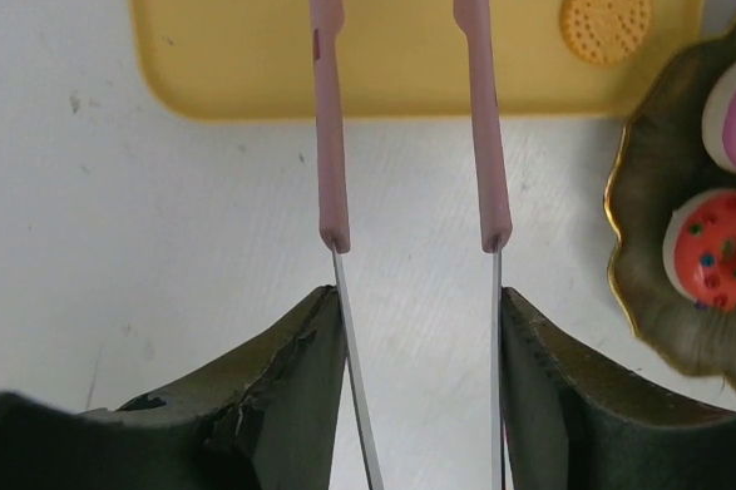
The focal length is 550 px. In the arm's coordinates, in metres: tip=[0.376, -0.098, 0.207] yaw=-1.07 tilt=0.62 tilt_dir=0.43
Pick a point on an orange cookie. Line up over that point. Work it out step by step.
Orange cookie: at (604, 19)
Spot straight below the gripper: (409, 183)
Gap right in the image ≈ 0.105 m
Gap up in the image ≈ 0.093 m
Image right, in the arm's axes = (cos(yaw), sin(yaw)) = (cos(-1.07), sin(-1.07)) = (0.480, -0.877)
Image up, in the arm's axes = (-sin(yaw), cos(yaw)) = (0.877, 0.480)
Move = gap right × image right + gap up × image up = 0.105 × (0.480, -0.877) + 0.093 × (0.877, 0.480) = (0.132, -0.047) m
New position = tip + move = (0.376, -0.098) + (0.132, -0.047) = (0.508, -0.145) m
Distance to move = √(0.132² + (-0.047)²) = 0.140 m
Lined up before moving (within 0.02 m)? 0.140 ≥ 0.02, so no
